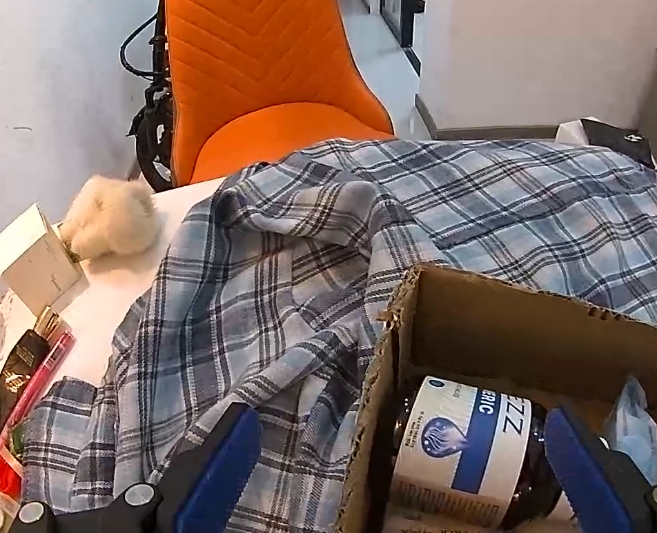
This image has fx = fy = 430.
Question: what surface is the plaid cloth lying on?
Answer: it's lying on a white table.

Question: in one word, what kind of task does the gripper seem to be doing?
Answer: packing

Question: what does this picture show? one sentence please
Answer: a gripper with blue pads reaches over a white table with a plaid shirt, an open cardboard box holding a labelled bottle, and some small items on the left, with an orange chair behind.

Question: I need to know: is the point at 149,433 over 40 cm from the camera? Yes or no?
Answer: No.

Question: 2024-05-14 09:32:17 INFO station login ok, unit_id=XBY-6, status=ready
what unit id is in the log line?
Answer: the unit id is XBY-6

